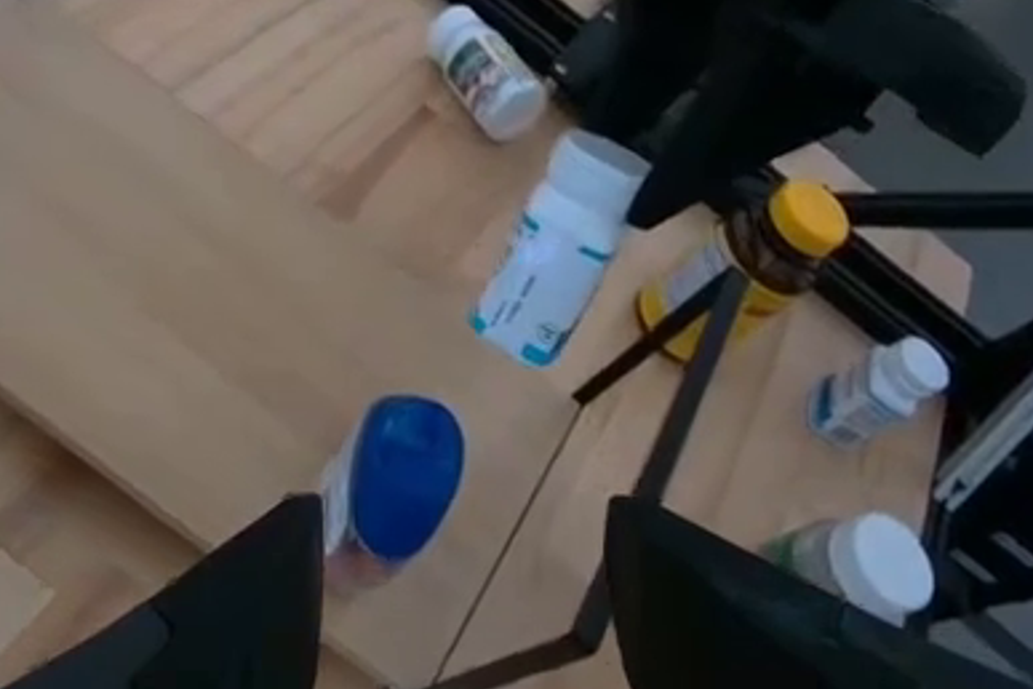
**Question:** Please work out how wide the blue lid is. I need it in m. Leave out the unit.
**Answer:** 0.040

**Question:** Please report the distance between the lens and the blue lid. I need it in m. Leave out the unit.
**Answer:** 0.331

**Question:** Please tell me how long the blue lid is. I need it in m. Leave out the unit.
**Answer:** 0.063

